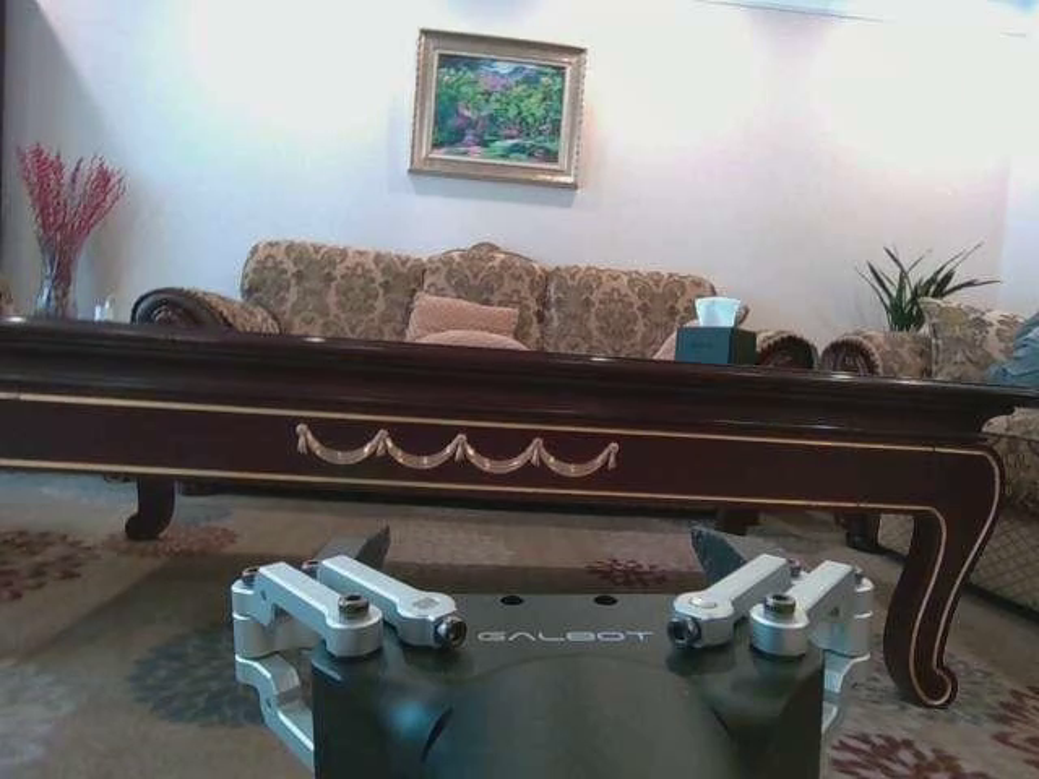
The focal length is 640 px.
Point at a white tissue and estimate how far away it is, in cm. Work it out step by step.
Location: (716, 312)
Edges: (697, 311), (737, 311)
Span in pixels = 737 - 697 = 40 px
Real span ≈ 8.1 cm
Depth = focal length × real span / span in pixels = 640 × 8.1 / 40 = 129.6 cm
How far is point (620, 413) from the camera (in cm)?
91.9
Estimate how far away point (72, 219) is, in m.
2.762
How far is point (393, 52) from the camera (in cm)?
295.8
